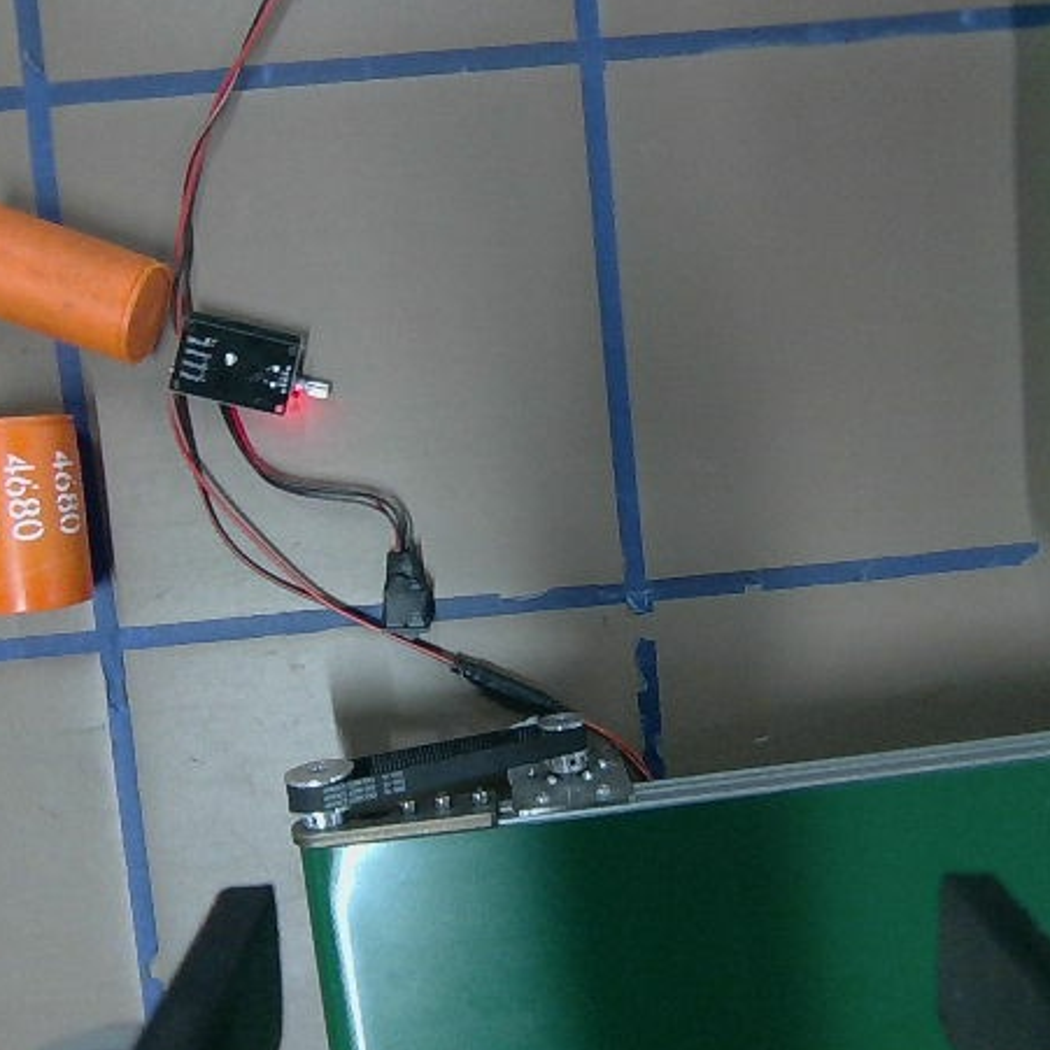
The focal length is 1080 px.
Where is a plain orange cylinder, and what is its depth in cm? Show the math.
Pixel: (10, 266)
Opposite edges: (35, 328), (69, 229)
Span in pixels = sqrt((69 - 35)**2 + (328 - 229)**2) = 105 px
Physical span ~ 4.2 cm
Depth = focal length * physical span / span in pixels = 1080 * 4.2 / 105 = 43.2 cm
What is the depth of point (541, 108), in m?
0.471
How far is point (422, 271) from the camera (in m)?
0.476
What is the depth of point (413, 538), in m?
0.486
